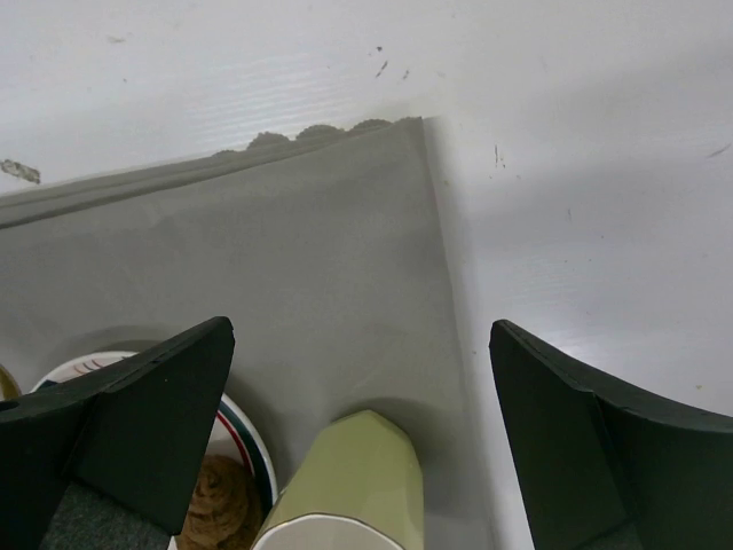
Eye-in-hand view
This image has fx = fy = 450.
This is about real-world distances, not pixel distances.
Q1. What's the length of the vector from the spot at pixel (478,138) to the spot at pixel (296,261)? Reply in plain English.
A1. About 0.134 m.

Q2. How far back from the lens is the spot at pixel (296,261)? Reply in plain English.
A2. 0.284 m or so.

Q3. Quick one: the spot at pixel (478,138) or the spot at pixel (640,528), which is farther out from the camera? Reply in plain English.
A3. The farther one is the spot at pixel (478,138).

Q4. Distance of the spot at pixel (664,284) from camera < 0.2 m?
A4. No

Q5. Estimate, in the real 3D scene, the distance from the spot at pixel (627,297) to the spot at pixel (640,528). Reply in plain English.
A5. It comes to 0.240 m.

